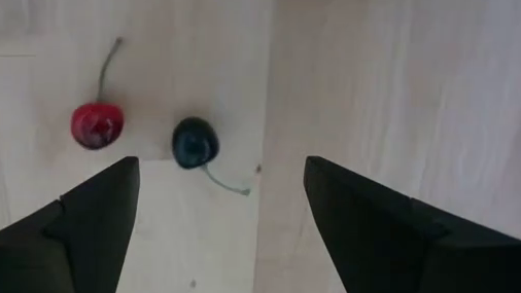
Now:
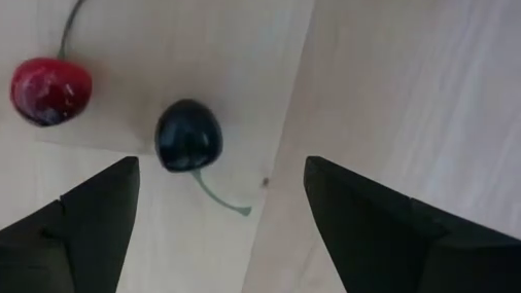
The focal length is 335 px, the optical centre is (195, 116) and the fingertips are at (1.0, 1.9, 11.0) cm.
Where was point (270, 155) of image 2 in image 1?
[258, 149]
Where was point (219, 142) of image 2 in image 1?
[217, 143]
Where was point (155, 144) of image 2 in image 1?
[172, 150]
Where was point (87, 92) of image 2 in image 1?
[120, 121]
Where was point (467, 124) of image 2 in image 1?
[404, 114]
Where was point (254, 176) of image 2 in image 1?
[249, 165]
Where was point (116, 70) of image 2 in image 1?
[139, 101]
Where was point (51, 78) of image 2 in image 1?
[96, 117]
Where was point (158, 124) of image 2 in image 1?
[173, 136]
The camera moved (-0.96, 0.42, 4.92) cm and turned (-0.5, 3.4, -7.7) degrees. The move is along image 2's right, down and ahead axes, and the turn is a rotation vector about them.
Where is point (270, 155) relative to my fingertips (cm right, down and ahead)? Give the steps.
Match in image 1: (258, 149)
Lens distortion: small
With the camera's turn undone = (258, 149) rotated by (0.5, -3.4, 7.7) degrees = (233, 153)
Shift in x = 233 - 270 = -37 px
Pixels from centre = 233 - 195 = 38 px
Depth = (focal length × move right - pixels from centre × move ahead) / shift = (335 × (-0.96) - 38 × 4.92) / (-37) = (-321.6 - 186.96) / (-37) = -508.56 / (-37) = 13.7 cm
Right of the camera = (x - centre x) × depth / focal length = (270 - 195) × 13.7 / 335 = 3.1 cm
Down from the camera = (y - centre y) × depth / focal length = (155 - 116) × 13.7 / 335 = 1.6 cm
From the fingertips = (right, down, depth) - fingertips = (3.1, 1.6, 13.7) - (1.0, 1.9, 11.0) = (2.1, -0.3, 2.7) cm
Between the fingers? no
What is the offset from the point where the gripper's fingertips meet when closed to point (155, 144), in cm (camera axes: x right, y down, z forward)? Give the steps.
Match in image 1: (172, 150)
Lens distortion: small
With the camera's turn undone = (172, 150) rotated by (0.5, -3.4, 7.7) degrees = (148, 143)
Shift in x = 148 - 155 = -7 px, too small to triangulate
Depth ≈ 11.4 cm
Right of the camera = (x - centre x) × depth / focal length = (155 - 195) × 11.4 / 335 = -1.4 cm
Down from the camera = (y - centre y) × depth / focal length = (144 - 116) × 11.4 / 335 = 1.0 cm
From the fingertips = (right, down, depth) - fingertips = (-1.4, 1.0, 11.4) - (1.0, 1.9, 11.0) = (-2.4, -0.9, 0.4) cm
Between the fingers? maybe
